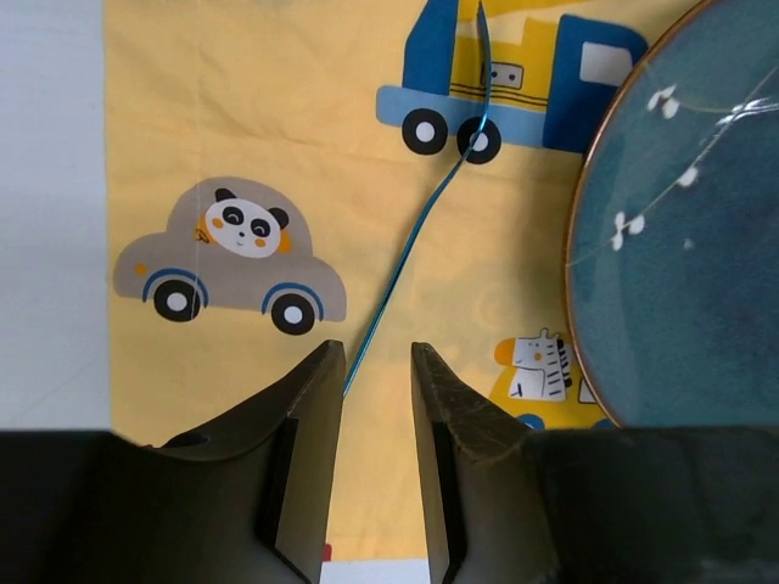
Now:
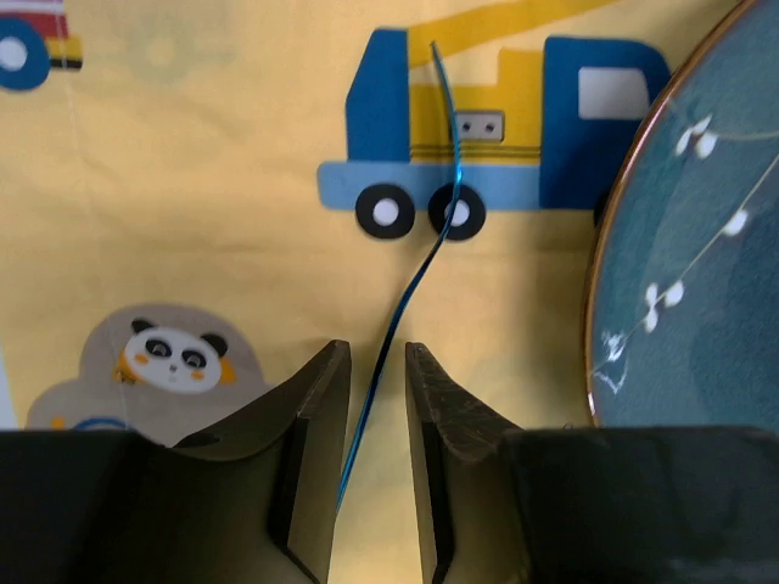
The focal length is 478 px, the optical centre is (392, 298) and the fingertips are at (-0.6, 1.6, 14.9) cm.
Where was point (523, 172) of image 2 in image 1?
[533, 116]
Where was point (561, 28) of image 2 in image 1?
[573, 9]
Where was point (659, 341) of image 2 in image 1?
[622, 260]
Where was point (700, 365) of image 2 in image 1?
[652, 287]
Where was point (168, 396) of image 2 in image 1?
[233, 257]
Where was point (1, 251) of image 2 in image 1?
[125, 118]
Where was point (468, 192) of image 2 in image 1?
[489, 126]
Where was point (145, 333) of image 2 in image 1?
[224, 202]
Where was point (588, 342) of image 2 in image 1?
[567, 259]
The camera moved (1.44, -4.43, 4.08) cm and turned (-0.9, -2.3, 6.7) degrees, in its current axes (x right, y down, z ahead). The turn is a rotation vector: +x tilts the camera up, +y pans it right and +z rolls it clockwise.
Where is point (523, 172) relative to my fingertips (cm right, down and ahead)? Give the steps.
Same point in image 1: (533, 116)
Lens distortion: small
With the camera's turn undone = (533, 116) rotated by (0.9, 2.3, -6.7) degrees = (532, 88)
Parallax in y = 88 - 172 = -84 px
Pixels from centre = 88 - 298 = -210 px
Depth = (focal length * move down - pixels from centre * move ahead) / parallax = (478 * (-4.43) - (-210) * 4.08) / (-84) = (-2117.54 - (-856.8)) / (-84) = -1260.74 / (-84) = 15.0 cm
Right of the camera = (x - centre x) * depth / focal length = (523 - 392) * 15.0 / 478 = 4.1 cm
Down from the camera = (y - centre y) * depth / focal length = (172 - 298) * 15.0 / 478 = -4.0 cm
Offset = (right, down, depth) - fingertips = (4.1, -4.0, 15.0) - (-0.6, 1.6, 14.9) = (4.7, -5.6, 0.1) cm
Between the fingers? no
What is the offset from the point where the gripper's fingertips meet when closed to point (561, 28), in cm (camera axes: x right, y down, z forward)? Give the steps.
Same point in image 1: (573, 9)
Lens distortion: small
With the camera's turn undone = (573, 9) rotated by (0.9, 2.3, -6.7) degrees = (561, -27)
Parallax in y = -27 - 28 = -55 px
Pixels from centre = -27 - 298 = -325 px
Depth = (focal length * move down - pixels from centre * move ahead) / parallax = (478 * (-4.43) - (-325) * 4.08) / (-55) = (-2117.54 - (-1326)) / (-55) = -791.54 / (-55) = 14.4 cm
Right of the camera ~ 5.2 cm
Down from the camera ~ -8.3 cm
Offset = (right, down, depth) - fingertips = (5.2, -8.3, 14.4) - (-0.6, 1.6, 14.9) = (5.8, -9.9, -0.5) cm
Between the fingers? no
